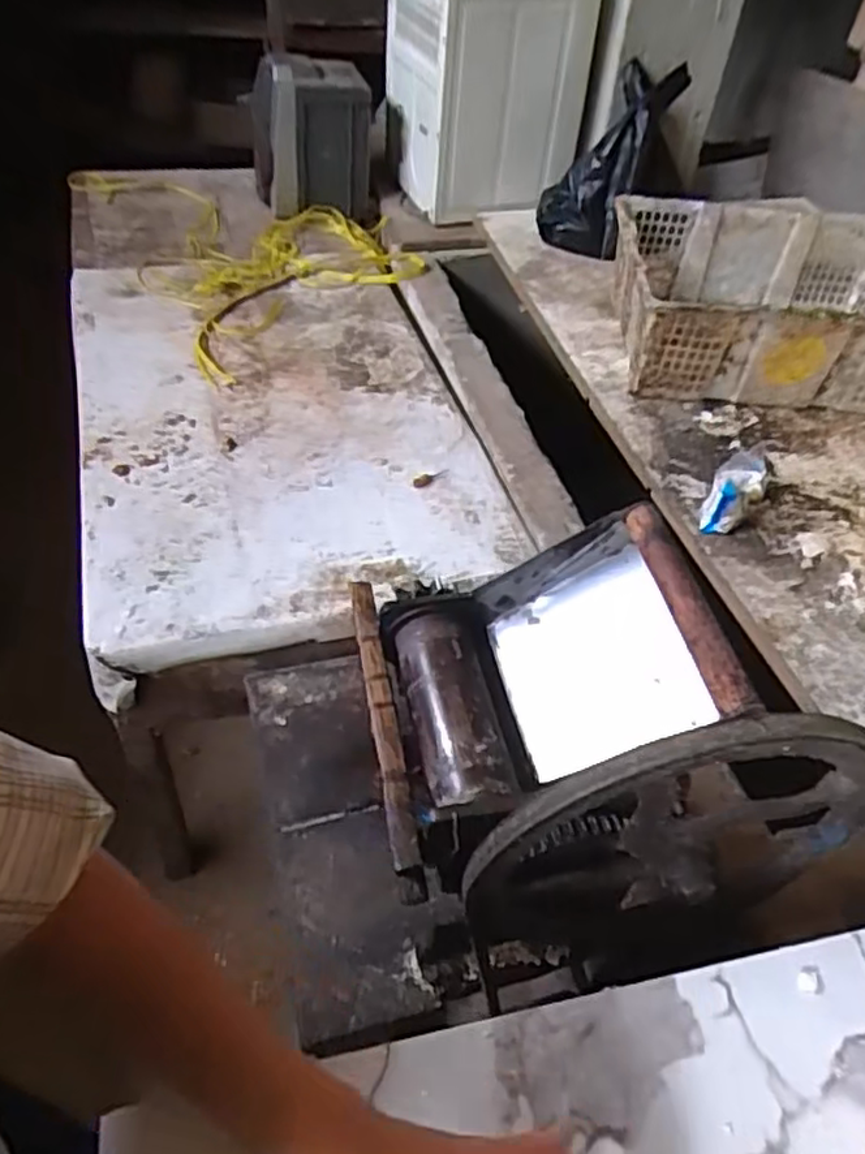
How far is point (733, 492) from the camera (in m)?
0.969
